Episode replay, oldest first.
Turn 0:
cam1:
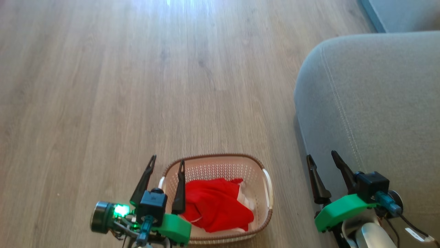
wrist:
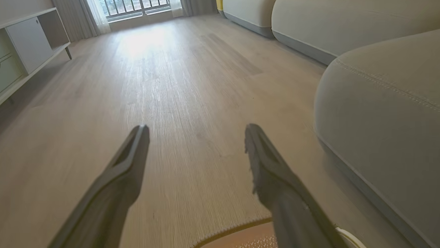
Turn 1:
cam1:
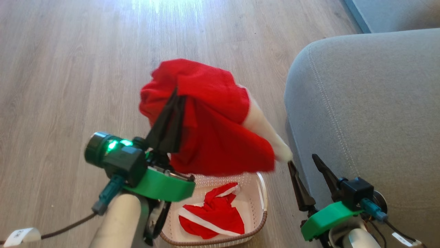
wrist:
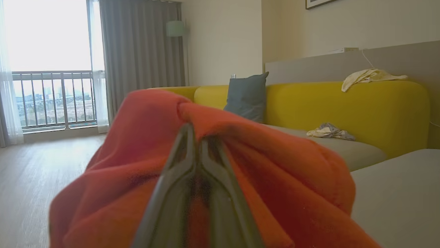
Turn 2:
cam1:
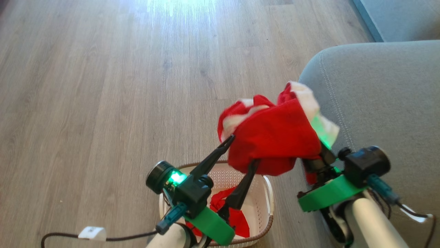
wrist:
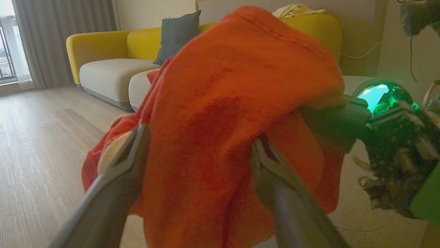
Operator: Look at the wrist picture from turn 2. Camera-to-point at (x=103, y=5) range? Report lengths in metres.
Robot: Roughly 3.09 meters from the viewpoint.
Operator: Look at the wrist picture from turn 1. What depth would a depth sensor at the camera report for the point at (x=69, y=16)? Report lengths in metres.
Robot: Looks like 2.91 meters.
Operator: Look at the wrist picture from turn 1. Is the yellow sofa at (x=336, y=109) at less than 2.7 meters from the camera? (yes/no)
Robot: yes
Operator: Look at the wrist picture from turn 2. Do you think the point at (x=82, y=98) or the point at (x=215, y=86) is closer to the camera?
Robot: That would be the point at (x=215, y=86).
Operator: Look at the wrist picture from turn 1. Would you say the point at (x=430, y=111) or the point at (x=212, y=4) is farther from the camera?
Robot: The point at (x=212, y=4) is further away.
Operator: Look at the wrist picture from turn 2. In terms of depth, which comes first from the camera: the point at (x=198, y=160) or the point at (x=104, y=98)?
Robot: It looks like the point at (x=198, y=160) is nearer.
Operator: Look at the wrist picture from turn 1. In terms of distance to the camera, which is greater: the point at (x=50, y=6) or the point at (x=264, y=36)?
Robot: The point at (x=50, y=6) is further.
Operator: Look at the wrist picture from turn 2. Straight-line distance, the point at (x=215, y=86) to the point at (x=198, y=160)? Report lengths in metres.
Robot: About 0.03 meters.
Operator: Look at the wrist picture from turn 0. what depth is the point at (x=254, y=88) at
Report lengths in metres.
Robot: Maybe 1.25 meters.
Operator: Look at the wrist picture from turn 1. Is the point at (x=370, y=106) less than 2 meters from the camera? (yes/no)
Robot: yes
